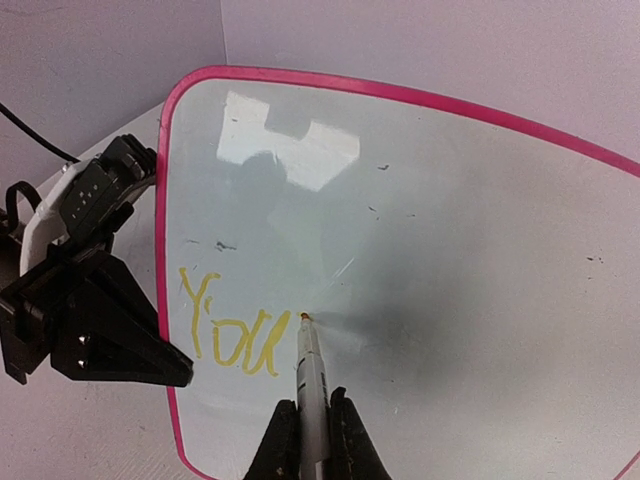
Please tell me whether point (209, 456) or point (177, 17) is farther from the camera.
Point (177, 17), by depth.
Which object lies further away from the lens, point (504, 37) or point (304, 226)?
Point (504, 37) is deeper.
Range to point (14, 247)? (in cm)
15 centimeters from the camera.
